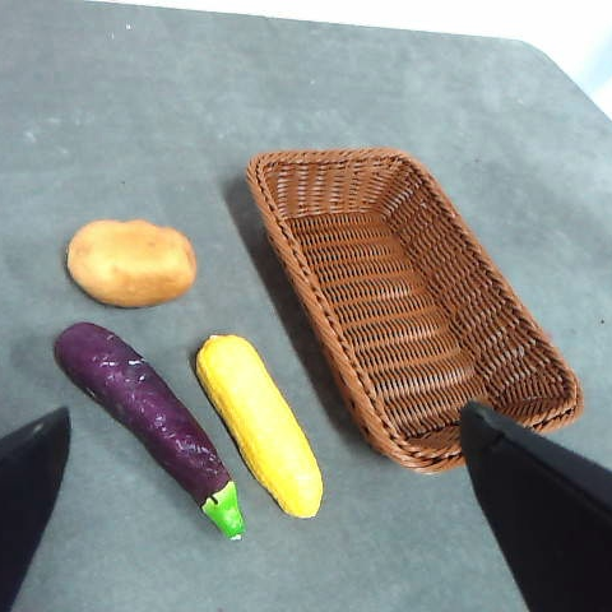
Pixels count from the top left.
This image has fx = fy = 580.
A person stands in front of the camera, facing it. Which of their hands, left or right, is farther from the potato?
Left.

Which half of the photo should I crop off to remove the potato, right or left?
Left.

